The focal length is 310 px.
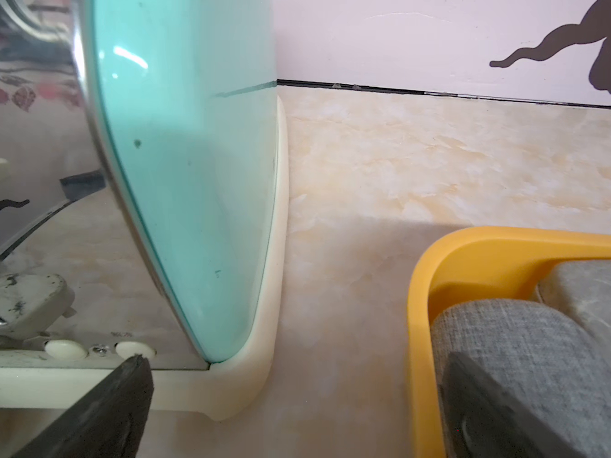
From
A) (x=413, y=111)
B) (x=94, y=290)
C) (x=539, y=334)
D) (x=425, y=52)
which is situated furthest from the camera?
(x=425, y=52)

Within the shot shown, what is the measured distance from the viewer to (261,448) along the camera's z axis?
0.15m

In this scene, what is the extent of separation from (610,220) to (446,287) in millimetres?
212

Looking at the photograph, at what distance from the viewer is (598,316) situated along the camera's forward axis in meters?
0.13

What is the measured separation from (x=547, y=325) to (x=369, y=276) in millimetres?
105

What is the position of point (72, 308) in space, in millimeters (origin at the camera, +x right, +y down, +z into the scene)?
(-78, 24, 100)

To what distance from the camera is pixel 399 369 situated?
0.586 ft

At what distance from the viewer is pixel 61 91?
0.06m

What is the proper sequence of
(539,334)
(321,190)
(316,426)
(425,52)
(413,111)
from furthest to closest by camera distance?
(425,52), (413,111), (321,190), (316,426), (539,334)

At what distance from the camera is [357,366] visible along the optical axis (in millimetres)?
179

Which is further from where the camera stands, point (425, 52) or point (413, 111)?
point (425, 52)

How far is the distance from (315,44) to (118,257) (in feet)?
1.29

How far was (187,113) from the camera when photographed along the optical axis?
0.08 meters

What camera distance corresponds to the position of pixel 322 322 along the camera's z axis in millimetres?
192

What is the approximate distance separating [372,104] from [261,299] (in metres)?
0.28

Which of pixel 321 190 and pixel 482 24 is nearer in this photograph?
pixel 321 190

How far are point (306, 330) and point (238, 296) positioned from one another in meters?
0.08

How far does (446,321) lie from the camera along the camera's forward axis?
128 mm

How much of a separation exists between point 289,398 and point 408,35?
398 millimetres

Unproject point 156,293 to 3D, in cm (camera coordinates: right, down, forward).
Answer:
(-4.7, 1.8, 9.6)

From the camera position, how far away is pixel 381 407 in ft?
0.55

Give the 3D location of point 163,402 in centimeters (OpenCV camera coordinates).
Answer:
(-6.5, 7.3, 14.2)
